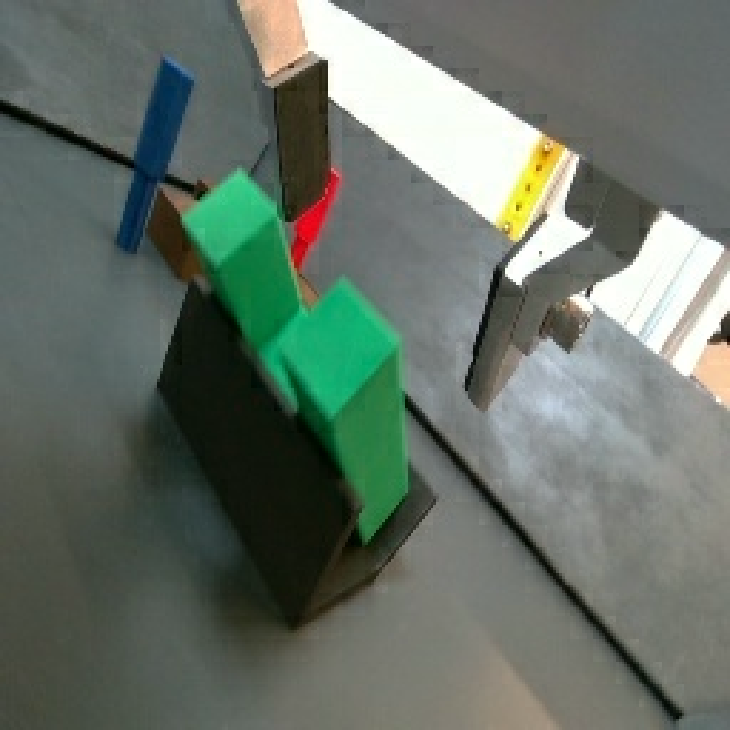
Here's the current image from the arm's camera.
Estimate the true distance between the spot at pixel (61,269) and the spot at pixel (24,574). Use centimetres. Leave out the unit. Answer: 16.3
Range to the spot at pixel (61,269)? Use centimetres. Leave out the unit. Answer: 24.9
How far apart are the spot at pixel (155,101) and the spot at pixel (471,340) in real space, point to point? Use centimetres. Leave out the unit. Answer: 29.9
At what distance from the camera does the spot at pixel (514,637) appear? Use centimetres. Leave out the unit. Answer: 24.9
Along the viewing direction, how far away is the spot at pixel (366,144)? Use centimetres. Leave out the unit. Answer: 57.5
